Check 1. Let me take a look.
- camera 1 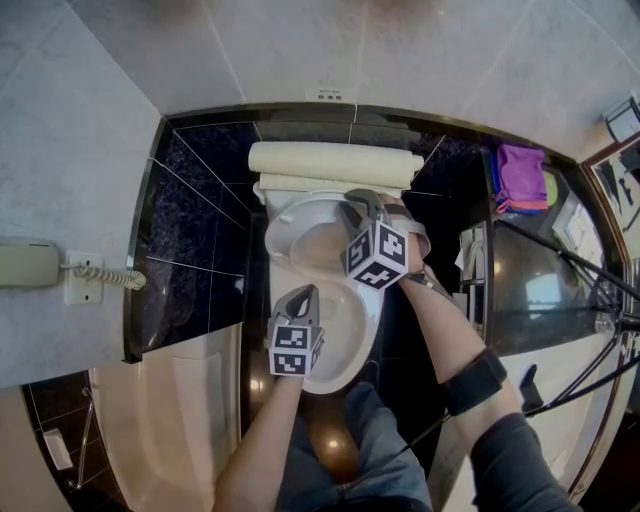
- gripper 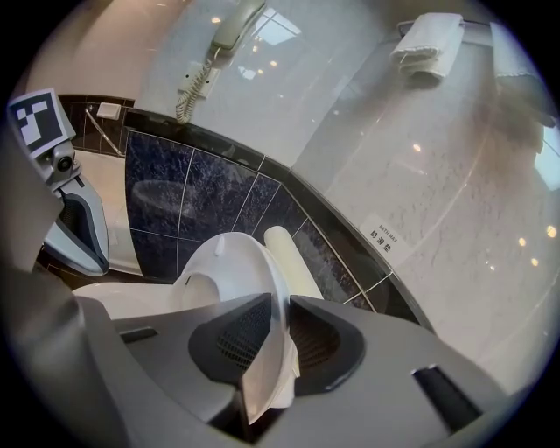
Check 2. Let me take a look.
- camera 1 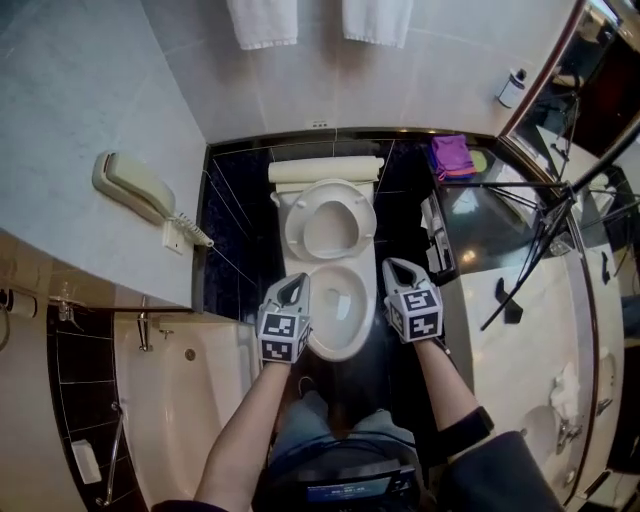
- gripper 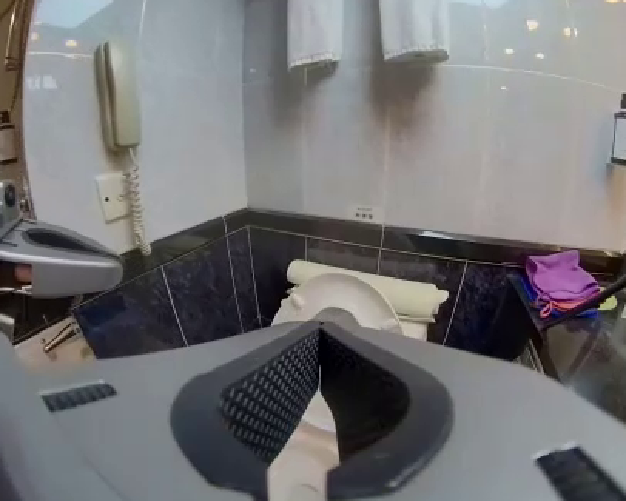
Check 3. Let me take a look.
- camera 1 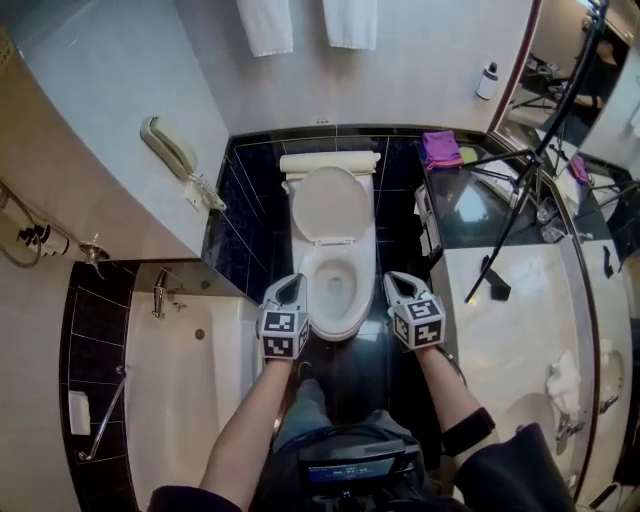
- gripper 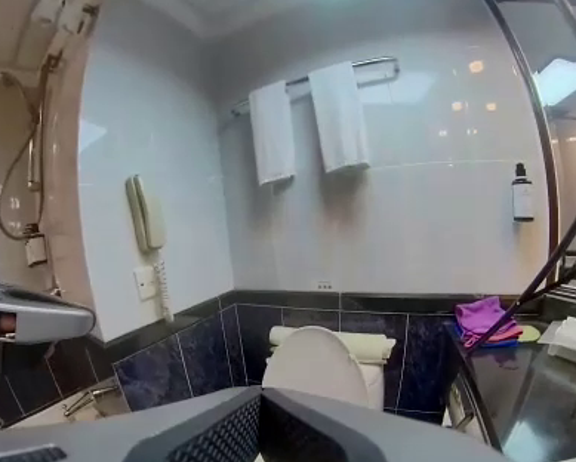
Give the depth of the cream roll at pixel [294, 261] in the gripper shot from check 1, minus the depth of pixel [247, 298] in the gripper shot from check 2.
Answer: -57.8 centimeters
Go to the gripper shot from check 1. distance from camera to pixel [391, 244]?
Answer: 19.0 centimeters
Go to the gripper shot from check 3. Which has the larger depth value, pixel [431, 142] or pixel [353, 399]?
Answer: pixel [431, 142]
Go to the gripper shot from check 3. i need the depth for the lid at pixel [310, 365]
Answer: 59.1 centimeters
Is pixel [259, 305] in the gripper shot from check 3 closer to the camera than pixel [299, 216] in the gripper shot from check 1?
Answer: no
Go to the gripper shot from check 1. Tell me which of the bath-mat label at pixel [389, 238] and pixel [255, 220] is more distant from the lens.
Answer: pixel [255, 220]
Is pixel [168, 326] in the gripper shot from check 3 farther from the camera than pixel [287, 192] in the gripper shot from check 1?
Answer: yes
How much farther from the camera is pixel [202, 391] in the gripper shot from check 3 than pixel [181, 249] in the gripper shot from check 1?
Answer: 9.9 centimeters
